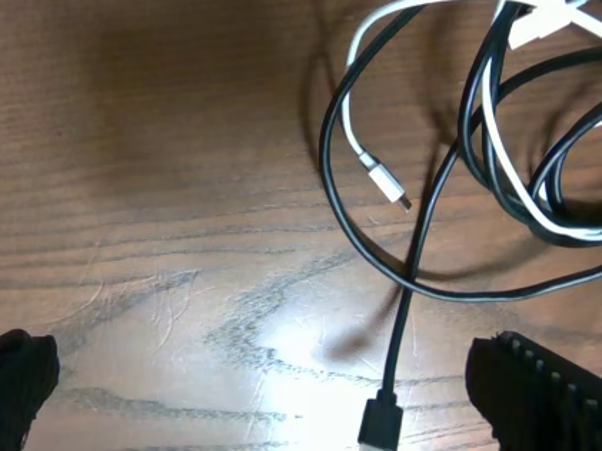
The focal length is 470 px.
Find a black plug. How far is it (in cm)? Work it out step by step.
Pixel: (381, 427)
Endpoints: (364, 418), (400, 426)
Apparent size = sqrt((400 - 364)^2 + (426 - 418)^2) = 37 px
True size: about 1.6 cm
Depth = focal length * true size / apparent size = 470 * 1.6 / 37 = 20.3 cm
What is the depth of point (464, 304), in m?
0.219
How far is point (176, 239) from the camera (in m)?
0.206
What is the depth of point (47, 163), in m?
0.200
